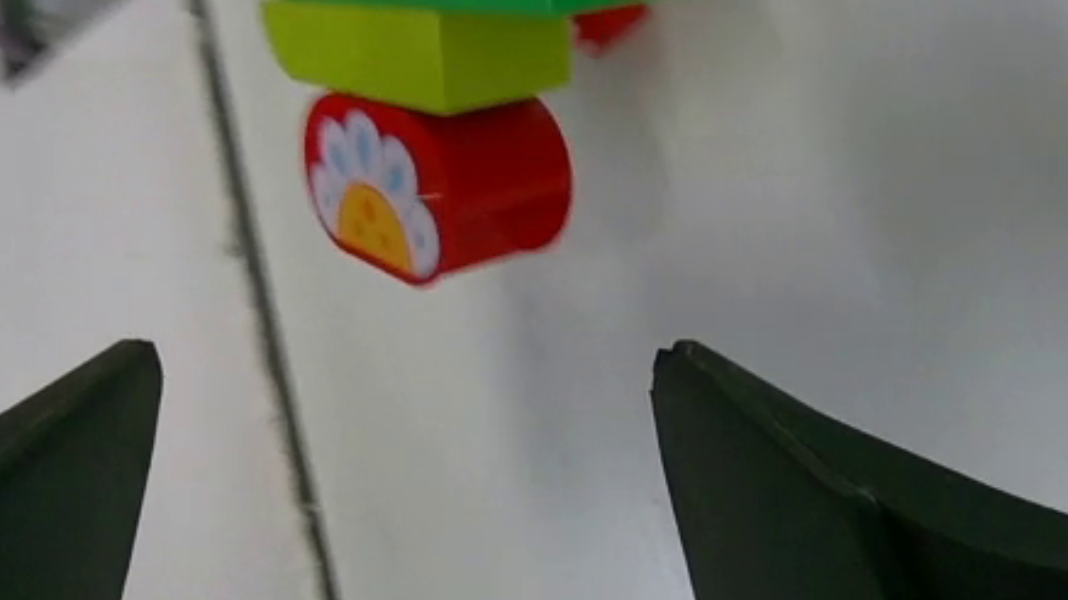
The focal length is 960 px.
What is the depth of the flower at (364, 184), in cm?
20.2
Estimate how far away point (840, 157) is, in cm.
24.9
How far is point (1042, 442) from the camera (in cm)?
22.1
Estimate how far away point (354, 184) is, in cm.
20.8
